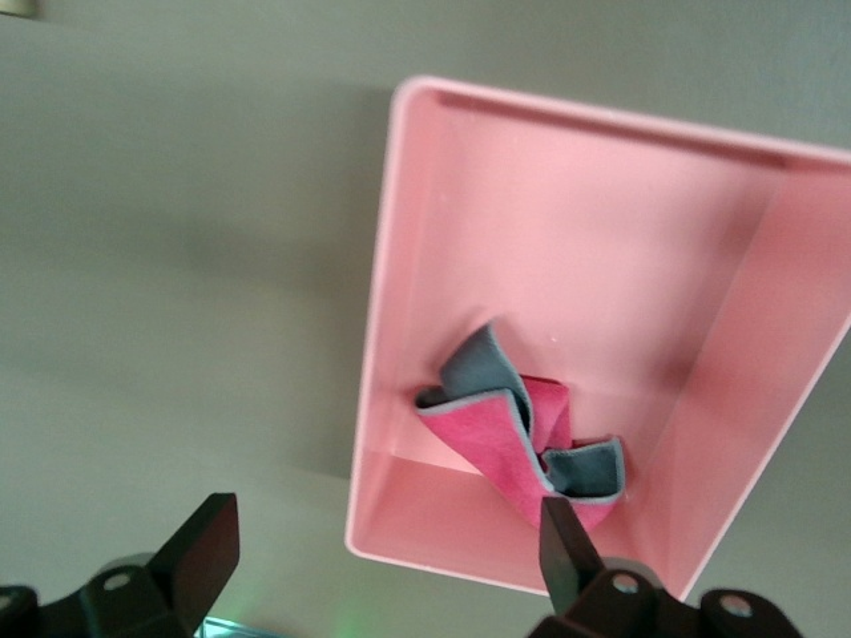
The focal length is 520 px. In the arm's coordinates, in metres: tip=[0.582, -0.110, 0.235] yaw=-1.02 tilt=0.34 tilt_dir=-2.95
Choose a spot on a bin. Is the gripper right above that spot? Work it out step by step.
Bin: at (584, 200)
Where the gripper would land: (449, 270)
Offset right in the image ≈ 0.089 m
Offset up in the image ≈ 0.053 m
Image right, in the arm's axes = (cos(yaw), sin(yaw)) = (cos(-1.02), sin(-1.02)) = (0.523, -0.852)
Image up, in the arm's axes = (-sin(yaw), cos(yaw)) = (0.852, 0.523)
Move = offset right × image right + offset up × image up = 0.089 × (0.523, -0.852) + 0.053 × (0.852, 0.523) = (0.092, -0.048) m
Goal = tip + move = (0.582, -0.110) + (0.092, -0.048) = (0.674, -0.158) m
Length of the move = √(0.092² + (-0.048)²) = 0.104 m
Lined up (within 0.02 m)? 0.104 ≥ 0.02, so no
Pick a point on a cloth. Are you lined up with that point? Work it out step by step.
Cloth: at (512, 445)
Where the gripper would land: (449, 270)
Offset right in the image ≈ 0.051 m
Offset up in the image ≈ -0.119 m
Image right, in the arm's axes = (cos(yaw), sin(yaw)) = (cos(-1.02), sin(-1.02)) = (0.523, -0.852)
Image up, in the arm's axes = (-sin(yaw), cos(yaw)) = (0.852, 0.523)
Move = offset right × image right + offset up × image up = 0.051 × (0.523, -0.852) + (-0.119) × (0.852, 0.523) = (-0.075, -0.106) m
Goal = tip + move = (0.582, -0.110) + (-0.075, -0.106) = (0.507, -0.216) m
Length of the move = √((-0.075)² + (-0.106)²) = 0.130 m
Lined up (within 0.02 m)? 0.130 ≥ 0.02, so no
